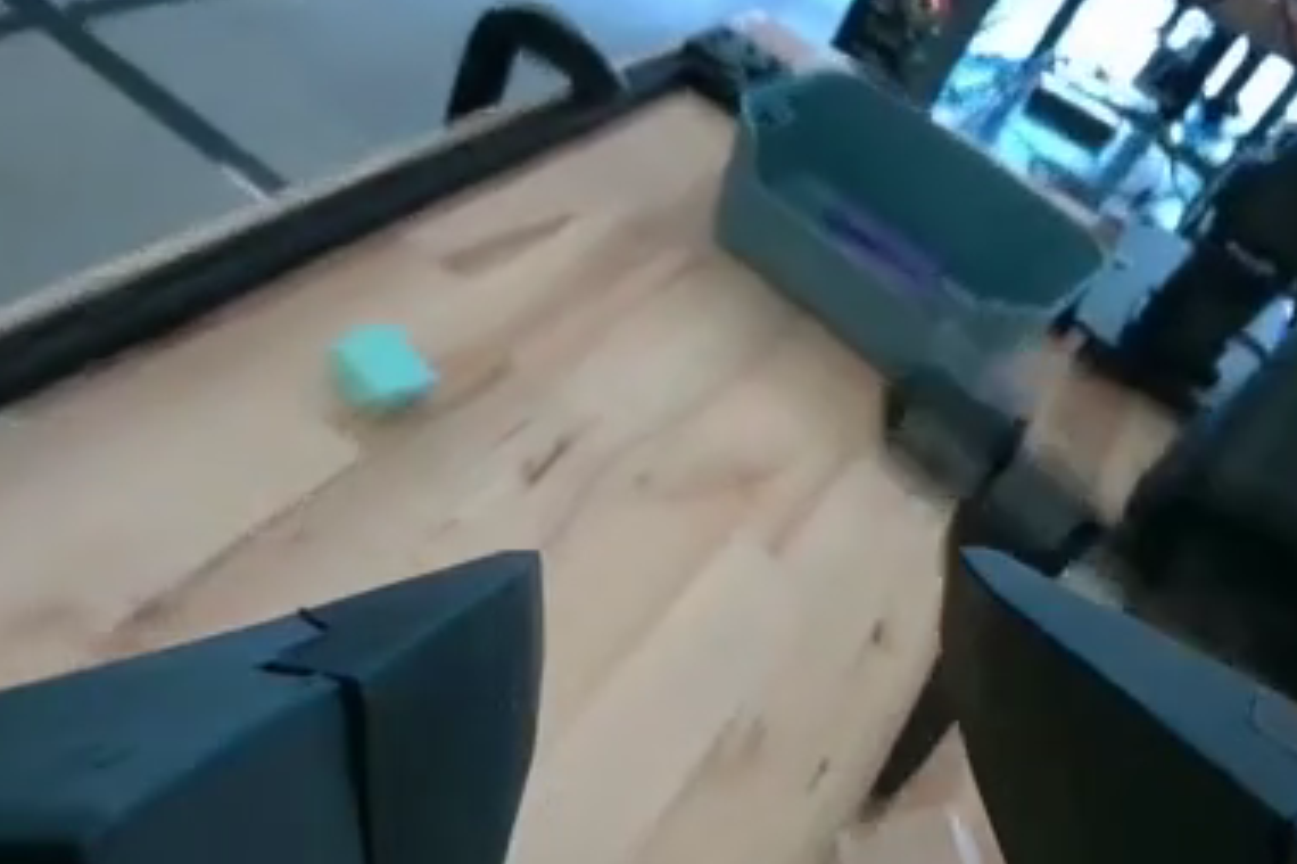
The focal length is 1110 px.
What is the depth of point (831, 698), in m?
0.430
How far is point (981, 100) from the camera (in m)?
2.679
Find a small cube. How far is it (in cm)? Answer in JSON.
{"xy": [383, 377], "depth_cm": 44.7}
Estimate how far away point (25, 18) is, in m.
1.950
